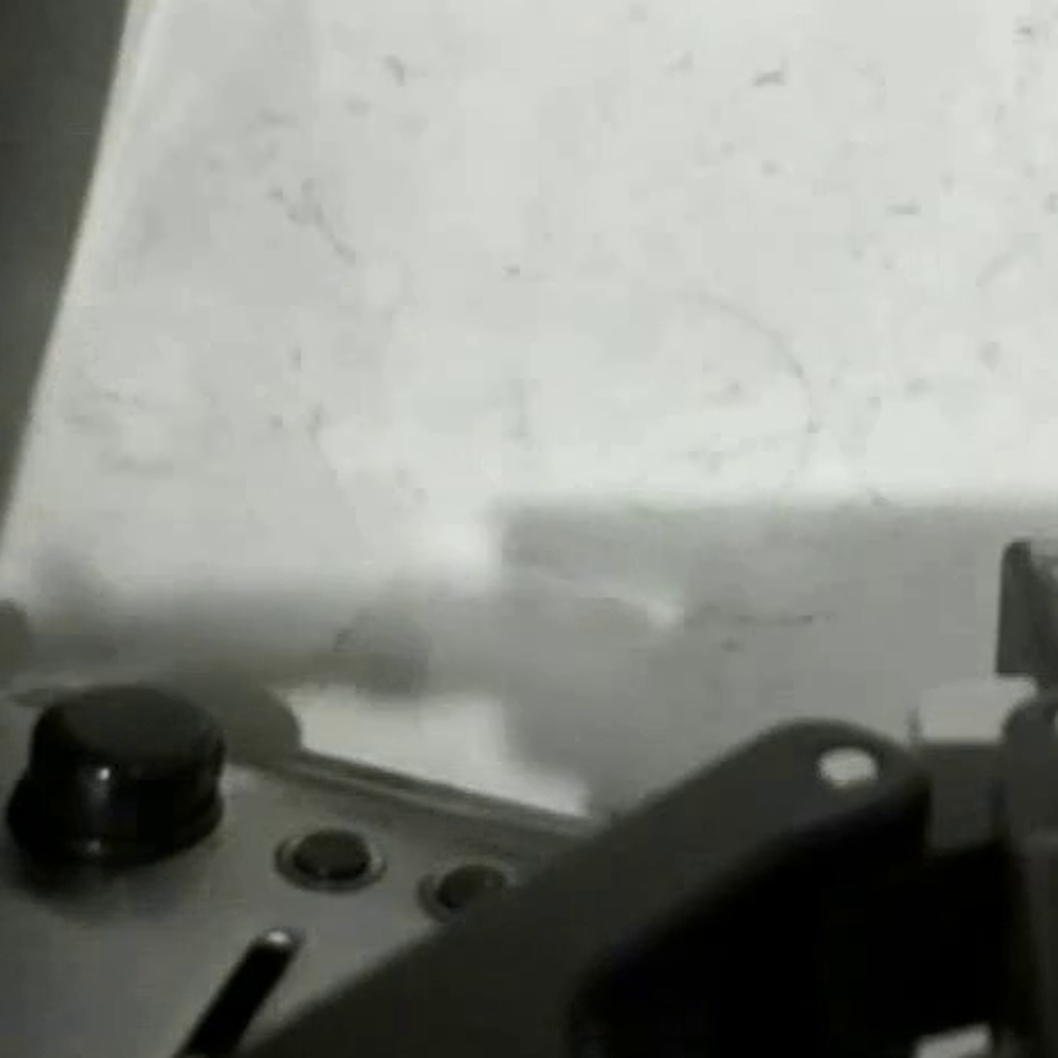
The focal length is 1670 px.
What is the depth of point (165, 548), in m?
0.290
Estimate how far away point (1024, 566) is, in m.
0.158
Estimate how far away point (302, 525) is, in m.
0.286
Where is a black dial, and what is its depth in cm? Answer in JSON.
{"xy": [117, 769], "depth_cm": 23.7}
